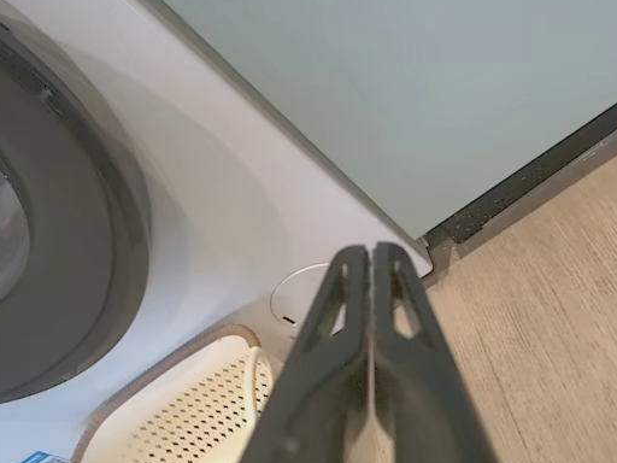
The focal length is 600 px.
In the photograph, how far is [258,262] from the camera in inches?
23.17

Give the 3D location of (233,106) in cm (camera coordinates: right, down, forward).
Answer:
(-5.9, -9.8, 46.7)

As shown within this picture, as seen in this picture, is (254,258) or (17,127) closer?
(17,127)

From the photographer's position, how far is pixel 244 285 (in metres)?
0.608

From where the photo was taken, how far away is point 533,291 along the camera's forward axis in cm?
57.4

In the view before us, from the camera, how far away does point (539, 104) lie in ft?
1.662

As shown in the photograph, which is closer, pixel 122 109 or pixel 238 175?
pixel 122 109

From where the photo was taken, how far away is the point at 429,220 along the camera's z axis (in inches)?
23.04

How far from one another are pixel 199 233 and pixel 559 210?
36.9 cm

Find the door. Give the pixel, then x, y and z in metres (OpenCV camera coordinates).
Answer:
(88, 238), at (-0.175, 0.005, 0.495)

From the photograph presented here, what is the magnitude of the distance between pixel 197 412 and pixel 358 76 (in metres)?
0.449

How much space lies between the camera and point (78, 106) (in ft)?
1.383

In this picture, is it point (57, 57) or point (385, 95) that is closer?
point (57, 57)

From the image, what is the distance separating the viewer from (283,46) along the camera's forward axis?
1.437 ft

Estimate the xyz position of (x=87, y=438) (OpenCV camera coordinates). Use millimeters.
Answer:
(-244, 230, 700)

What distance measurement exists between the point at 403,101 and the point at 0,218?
0.356 m

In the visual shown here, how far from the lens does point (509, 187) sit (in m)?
0.581

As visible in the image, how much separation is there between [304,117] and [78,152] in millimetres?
170
